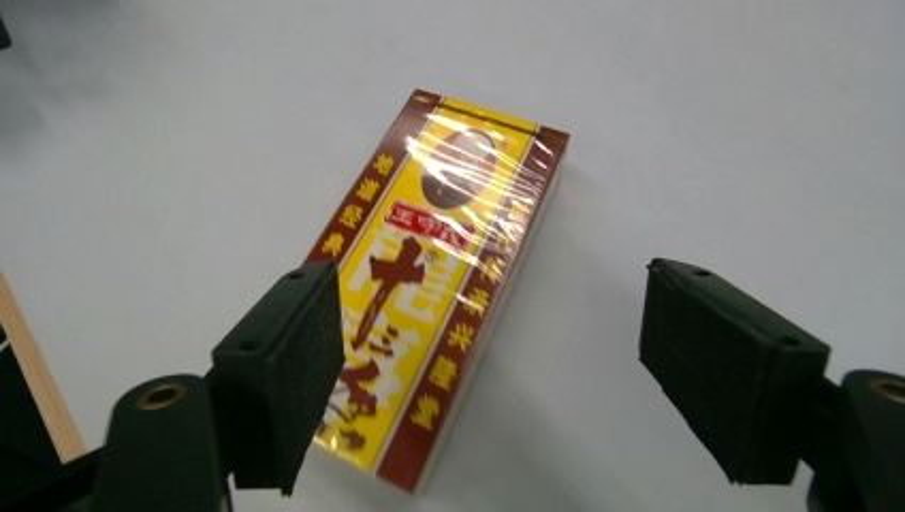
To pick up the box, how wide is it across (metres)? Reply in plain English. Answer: For the box, the width is 0.060 metres.
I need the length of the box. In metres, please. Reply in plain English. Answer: The maximum extent of the box is roughly 0.120 metres.
